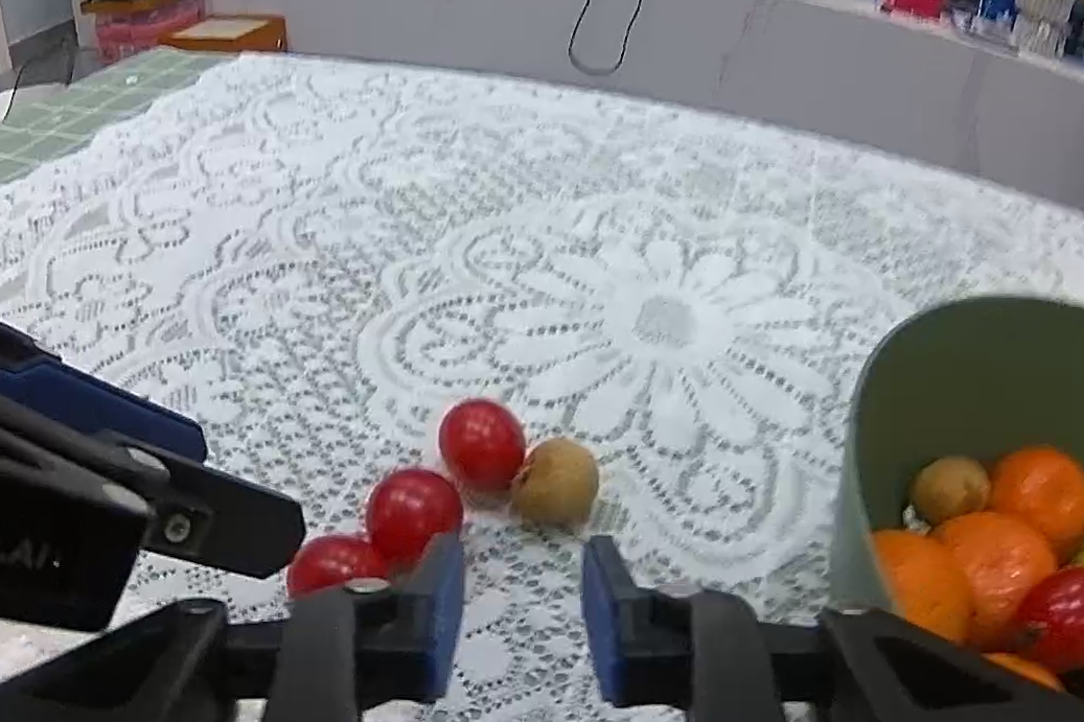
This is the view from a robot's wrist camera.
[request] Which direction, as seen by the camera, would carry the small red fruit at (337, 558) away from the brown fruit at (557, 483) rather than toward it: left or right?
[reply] left
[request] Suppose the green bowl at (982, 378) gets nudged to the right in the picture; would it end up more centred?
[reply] no
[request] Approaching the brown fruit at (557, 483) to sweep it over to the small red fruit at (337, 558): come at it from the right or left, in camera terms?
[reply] right
